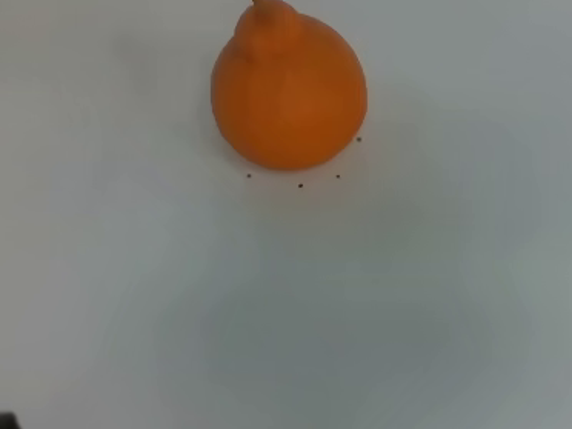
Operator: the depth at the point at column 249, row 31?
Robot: Around 45.6 cm
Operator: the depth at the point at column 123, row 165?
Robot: Around 49.8 cm
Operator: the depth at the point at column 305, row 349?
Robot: Around 41.9 cm
